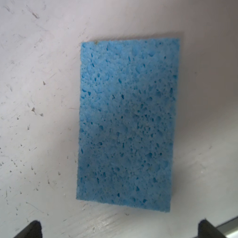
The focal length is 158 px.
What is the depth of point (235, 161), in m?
0.119
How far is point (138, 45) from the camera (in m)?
0.115
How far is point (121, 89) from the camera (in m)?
0.119
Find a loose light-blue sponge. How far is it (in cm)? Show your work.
Pixel: (127, 124)
Opposite edges: (79, 119), (175, 125)
Apparent size = sqrt((175 - 79)^2 + (125 - 119)^2) = 96 px
Real size: about 7.3 cm
Distance from the camera = focal length * real size / apparent size = 158 * 7.3 / 96 = 12.0 cm
